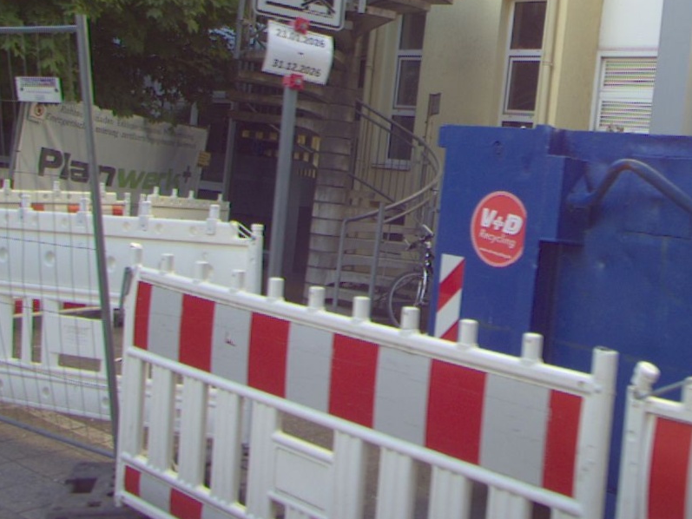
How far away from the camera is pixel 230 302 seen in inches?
161

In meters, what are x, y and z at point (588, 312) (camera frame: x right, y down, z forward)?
(1.02, 0.22, 3.54)

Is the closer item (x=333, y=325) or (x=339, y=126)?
(x=333, y=325)

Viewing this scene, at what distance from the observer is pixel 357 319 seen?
29.0ft

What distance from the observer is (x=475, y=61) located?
36.2 feet

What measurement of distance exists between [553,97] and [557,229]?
7.24 metres

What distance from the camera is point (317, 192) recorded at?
13642mm

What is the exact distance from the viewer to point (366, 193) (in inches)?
422

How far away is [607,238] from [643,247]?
0.18m

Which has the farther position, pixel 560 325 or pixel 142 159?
pixel 142 159

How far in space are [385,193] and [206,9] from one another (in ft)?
13.6

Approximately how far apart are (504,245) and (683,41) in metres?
6.65

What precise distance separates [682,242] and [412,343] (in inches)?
218

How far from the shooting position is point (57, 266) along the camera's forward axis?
464 centimetres

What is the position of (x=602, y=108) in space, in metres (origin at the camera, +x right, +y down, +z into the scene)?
(3.36, -1.92, 10.86)

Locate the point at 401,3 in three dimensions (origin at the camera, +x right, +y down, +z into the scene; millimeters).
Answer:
(562, -2495, 8592)

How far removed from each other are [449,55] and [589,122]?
207 cm

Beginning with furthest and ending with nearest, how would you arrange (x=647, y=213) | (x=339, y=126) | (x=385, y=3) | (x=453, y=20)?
(x=453, y=20)
(x=339, y=126)
(x=385, y=3)
(x=647, y=213)

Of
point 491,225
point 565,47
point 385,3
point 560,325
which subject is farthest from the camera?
point 565,47

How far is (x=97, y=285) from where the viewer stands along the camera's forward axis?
453 centimetres

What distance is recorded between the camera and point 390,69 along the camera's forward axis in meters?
12.3

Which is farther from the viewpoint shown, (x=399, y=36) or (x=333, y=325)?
(x=399, y=36)

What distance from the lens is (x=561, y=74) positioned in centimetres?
1023
